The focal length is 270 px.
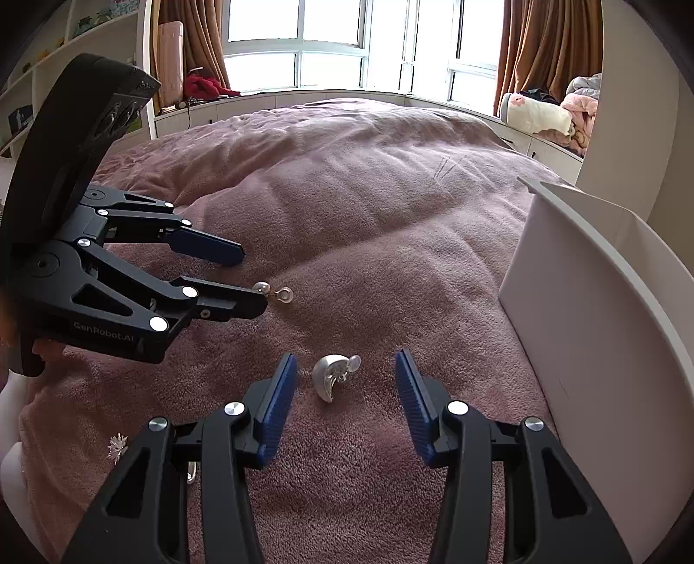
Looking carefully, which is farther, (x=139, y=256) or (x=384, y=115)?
(x=384, y=115)

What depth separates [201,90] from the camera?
1.076 meters

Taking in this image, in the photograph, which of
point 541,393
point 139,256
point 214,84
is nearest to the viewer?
point 541,393

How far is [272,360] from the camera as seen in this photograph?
14.0 cm

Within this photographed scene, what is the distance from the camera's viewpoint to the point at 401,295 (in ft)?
0.561

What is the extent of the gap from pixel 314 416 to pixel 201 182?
29.5 centimetres

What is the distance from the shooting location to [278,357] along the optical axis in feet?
0.464

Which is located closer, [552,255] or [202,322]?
[552,255]

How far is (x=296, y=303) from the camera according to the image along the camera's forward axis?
165 mm

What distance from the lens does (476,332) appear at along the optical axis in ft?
0.509

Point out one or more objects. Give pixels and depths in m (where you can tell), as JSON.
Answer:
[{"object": "white open box", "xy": [577, 304]}, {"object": "pearl earring", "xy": [284, 295], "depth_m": 0.169}, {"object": "silver crescent earring", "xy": [331, 376], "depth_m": 0.132}]

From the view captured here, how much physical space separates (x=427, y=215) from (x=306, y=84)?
7.603 ft

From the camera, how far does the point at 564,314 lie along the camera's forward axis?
4.42 inches

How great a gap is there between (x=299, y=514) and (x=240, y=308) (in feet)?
0.362

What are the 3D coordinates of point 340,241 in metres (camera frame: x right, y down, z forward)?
(-0.005, -0.038, 0.209)

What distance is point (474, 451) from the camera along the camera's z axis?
0.054m

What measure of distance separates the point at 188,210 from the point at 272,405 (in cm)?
22.8

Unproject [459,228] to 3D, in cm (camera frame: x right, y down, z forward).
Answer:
(10.6, -5.7, 23.4)
